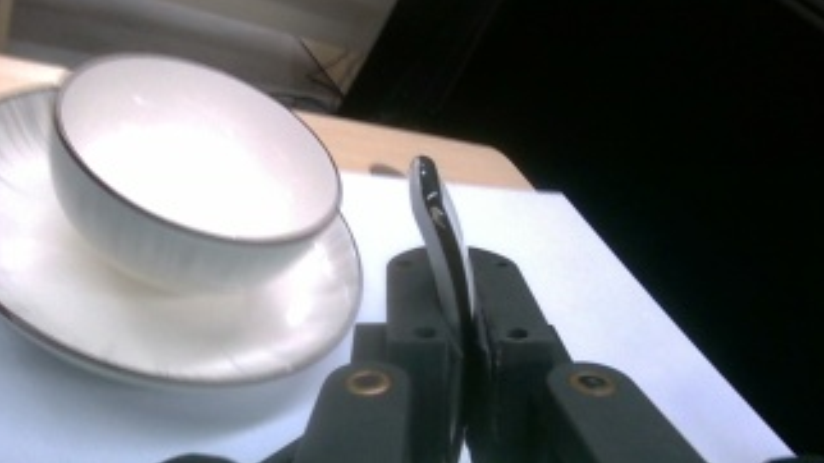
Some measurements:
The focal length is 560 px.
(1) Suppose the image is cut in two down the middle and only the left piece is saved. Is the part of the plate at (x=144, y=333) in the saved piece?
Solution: Yes.
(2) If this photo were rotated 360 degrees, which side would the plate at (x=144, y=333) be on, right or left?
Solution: Left.
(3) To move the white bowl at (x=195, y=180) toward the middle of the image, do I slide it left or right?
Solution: Right.
